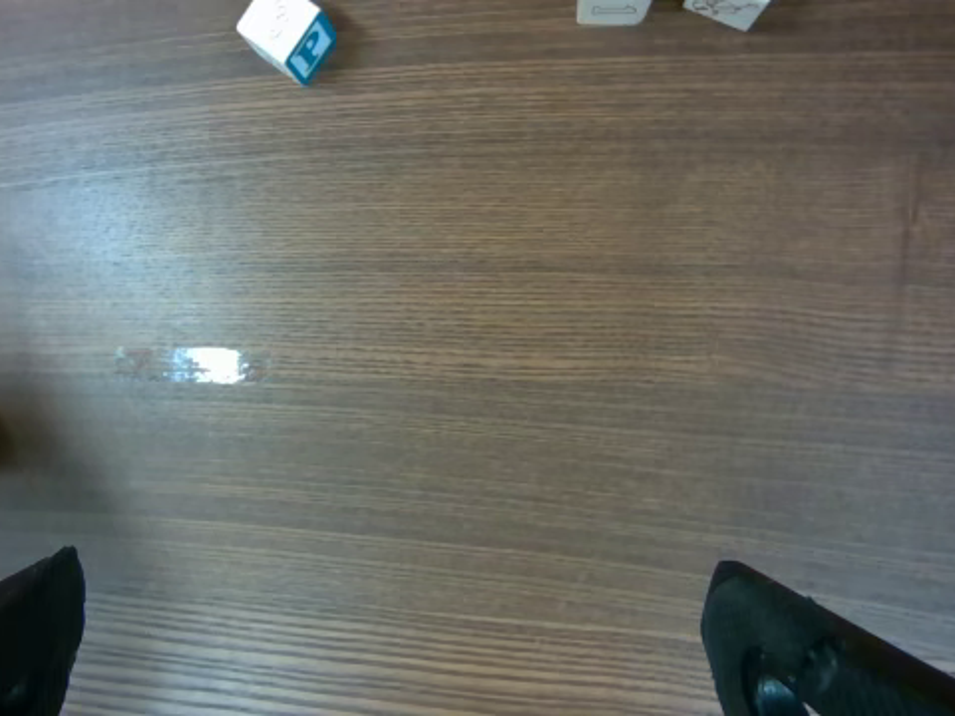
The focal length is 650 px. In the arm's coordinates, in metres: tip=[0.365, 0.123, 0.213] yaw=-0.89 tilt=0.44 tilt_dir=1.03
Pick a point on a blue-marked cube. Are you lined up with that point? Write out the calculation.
Blue-marked cube: pixel (287, 30)
Going straight down, the gripper lands at: (469, 419)
Offset right in the picture ≈ -0.082 m
Offset up in the picture ≈ 0.181 m
Picture right, in the arm's axes = (cos(yaw), sin(yaw)) = (cos(-0.89), sin(-0.89)) = (0.629, -0.777)
Picture up, in the arm's axes = (-sin(yaw), cos(yaw)) = (0.777, 0.629)
Move = offset right × picture right + offset up × picture up = -0.082 × (0.629, -0.777) + 0.181 × (0.777, 0.629) = (0.089, 0.178) m
New position = tip + move = (0.365, 0.123) + (0.089, 0.178) = (0.454, 0.301) m
Distance to move = √(0.089² + 0.178²) = 0.199 m
Lined up (within 0.02 m)? 0.199 ≥ 0.02, so no
